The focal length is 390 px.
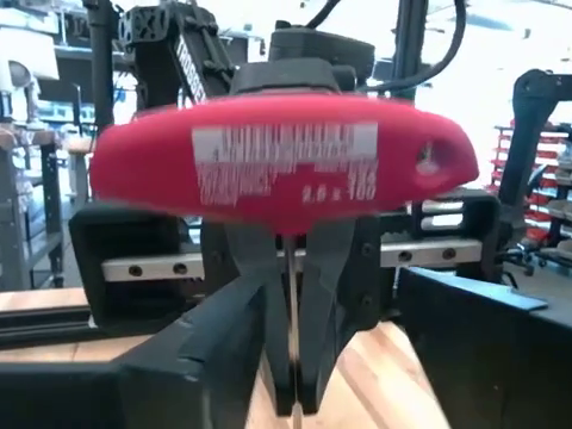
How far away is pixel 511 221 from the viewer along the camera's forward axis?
2.317 ft

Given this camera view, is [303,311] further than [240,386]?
Yes

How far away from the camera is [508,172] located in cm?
72.7

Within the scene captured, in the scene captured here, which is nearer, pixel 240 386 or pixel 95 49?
pixel 240 386

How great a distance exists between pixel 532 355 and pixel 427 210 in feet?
0.407

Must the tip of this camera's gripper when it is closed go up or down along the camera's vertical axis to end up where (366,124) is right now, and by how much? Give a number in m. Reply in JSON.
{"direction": "up", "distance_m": 0.036}

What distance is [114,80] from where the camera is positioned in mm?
1078

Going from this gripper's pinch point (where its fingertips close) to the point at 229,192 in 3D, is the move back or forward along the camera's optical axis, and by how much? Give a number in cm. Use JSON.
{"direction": "back", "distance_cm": 3.5}

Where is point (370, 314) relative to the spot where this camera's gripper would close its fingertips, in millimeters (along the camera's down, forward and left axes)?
(24, 58, -22)

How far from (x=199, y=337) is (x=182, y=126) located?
0.123 feet

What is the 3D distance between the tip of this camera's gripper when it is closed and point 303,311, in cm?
2.0

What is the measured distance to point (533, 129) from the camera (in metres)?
0.682

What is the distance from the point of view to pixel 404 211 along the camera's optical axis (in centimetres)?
18.1

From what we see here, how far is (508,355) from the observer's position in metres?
0.061

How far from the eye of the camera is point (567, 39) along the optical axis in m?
4.533

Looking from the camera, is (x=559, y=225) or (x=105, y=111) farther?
(x=559, y=225)

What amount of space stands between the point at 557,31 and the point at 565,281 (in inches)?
131.64

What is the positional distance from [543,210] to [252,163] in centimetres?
396.7

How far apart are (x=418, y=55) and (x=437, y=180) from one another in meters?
0.561

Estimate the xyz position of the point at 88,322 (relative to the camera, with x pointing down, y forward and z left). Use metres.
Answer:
(0.147, 0.534, 0.269)

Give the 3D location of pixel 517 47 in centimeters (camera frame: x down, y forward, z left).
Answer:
(-207.3, 462.6, -286.7)

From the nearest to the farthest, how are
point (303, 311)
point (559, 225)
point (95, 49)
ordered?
point (303, 311), point (95, 49), point (559, 225)

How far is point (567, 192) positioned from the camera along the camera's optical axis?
127.36 inches

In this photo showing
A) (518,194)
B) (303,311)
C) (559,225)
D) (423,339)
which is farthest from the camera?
(559,225)

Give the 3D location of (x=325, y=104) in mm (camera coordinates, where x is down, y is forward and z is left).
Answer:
(-20, 70, -7)

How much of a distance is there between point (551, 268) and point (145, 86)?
3806mm

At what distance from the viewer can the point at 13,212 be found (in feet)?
5.819
